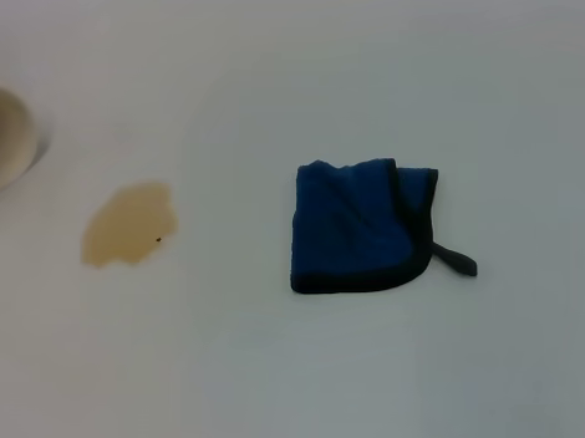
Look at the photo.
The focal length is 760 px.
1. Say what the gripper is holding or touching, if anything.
No gripper is visible in the photo, and nothing appears to be held.
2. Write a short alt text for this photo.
A folded dark blue cloth with black edging lies on a pale surface near a tan patch.
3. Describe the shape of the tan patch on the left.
It is an irregular, roughly oval blotch with uneven edges.
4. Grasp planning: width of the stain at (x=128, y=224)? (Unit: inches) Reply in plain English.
Just about 3 inches.
